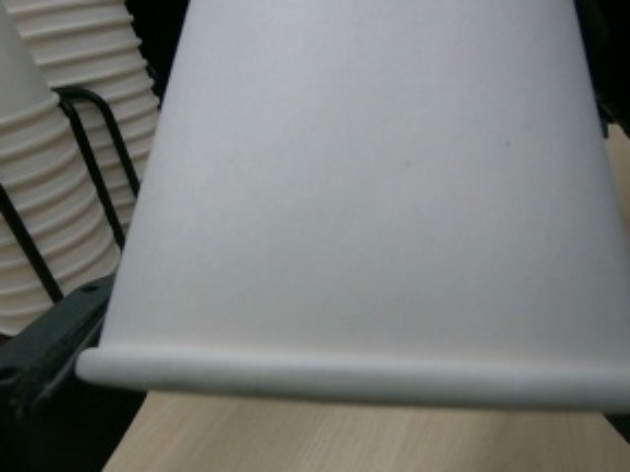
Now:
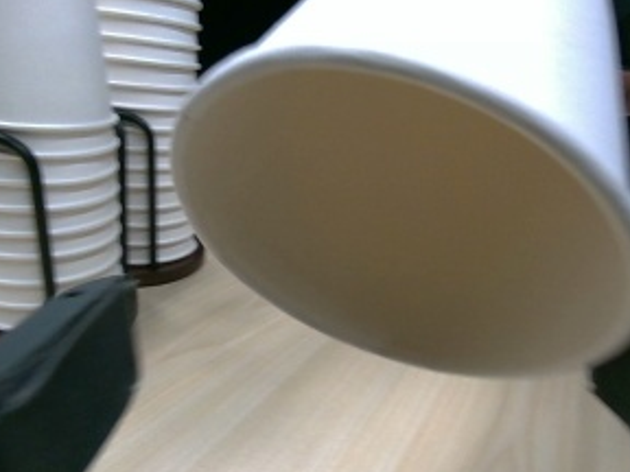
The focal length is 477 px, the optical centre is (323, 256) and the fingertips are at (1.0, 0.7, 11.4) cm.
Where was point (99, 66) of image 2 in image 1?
[20, 49]
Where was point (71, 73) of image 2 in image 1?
out of view
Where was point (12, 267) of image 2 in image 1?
[7, 276]
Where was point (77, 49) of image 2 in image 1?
out of view
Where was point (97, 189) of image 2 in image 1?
[63, 175]
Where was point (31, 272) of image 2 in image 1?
[26, 275]
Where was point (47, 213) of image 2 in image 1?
[19, 214]
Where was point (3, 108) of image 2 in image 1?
out of view
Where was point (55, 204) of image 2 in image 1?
[25, 203]
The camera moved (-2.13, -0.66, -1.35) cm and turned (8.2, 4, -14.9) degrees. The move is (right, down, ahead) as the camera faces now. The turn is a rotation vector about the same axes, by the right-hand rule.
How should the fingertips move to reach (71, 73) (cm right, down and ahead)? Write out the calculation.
Match in image 1: out of view, so can't triangulate
Depth: about 23.9 cm
Right of the camera: about -12.8 cm
Down from the camera: about -9.3 cm
From the fingertips = (right, down, depth) - fingertips = (-12.8, -9.3, 23.9) - (1.0, 0.7, 11.4) = (-13.8, -10.0, 12.5) cm
Would the fingertips close on that exact spot? no
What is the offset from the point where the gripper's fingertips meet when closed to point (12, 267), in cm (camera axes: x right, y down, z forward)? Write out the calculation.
Match in image 1: (7, 276)
Lens distortion: small
With the camera's turn undone = (7, 276) rotated by (-8.2, -4, 14.9) degrees = (-48, 256)
Disparity in x = -48 - 12 = -60 px
Pixels from centre = -48 - 323 = -371 px
Depth = (focal length * move right - pixels from centre * move ahead) / disparity = (477 * (-2.13) - (-371) * (-1.35)) / (-60) = (-1016.01 - 500.85) / (-60) = -1516.86 / (-60) = 25.3 cm
Right of the camera: about -16.7 cm
Down from the camera: about 0.6 cm
From the fingertips = (right, down, depth) - fingertips = (-16.7, 0.6, 25.3) - (1.0, 0.7, 11.4) = (-17.7, -0.1, 13.9) cm
Would the fingertips close on that exact spot? no
